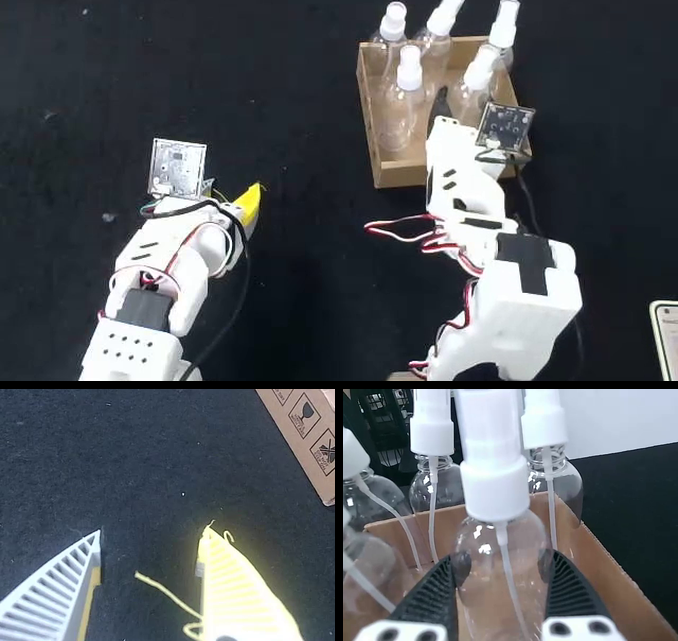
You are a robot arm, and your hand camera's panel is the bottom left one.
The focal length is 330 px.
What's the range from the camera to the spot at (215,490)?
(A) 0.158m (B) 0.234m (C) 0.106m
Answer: B
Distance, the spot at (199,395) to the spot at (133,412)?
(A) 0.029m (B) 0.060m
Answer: B
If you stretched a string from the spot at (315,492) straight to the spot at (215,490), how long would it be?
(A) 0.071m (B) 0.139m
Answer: A
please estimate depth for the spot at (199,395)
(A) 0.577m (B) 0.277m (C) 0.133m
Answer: B
